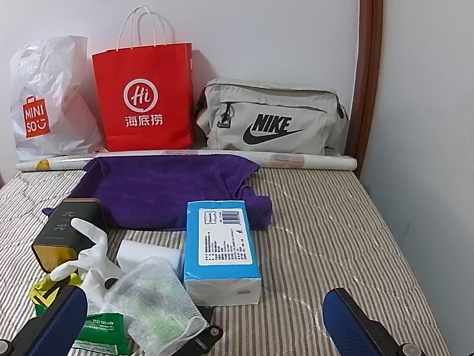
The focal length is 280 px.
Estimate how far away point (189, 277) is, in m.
0.314
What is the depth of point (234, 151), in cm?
63.7
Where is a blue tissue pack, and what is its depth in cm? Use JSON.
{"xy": [221, 261], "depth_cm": 33.1}
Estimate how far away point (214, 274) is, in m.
0.315
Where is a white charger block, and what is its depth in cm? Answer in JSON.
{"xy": [131, 253], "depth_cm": 34.5}
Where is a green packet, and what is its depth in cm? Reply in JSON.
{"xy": [101, 333], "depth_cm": 28.5}
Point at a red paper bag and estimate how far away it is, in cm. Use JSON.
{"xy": [144, 83], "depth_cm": 61.2}
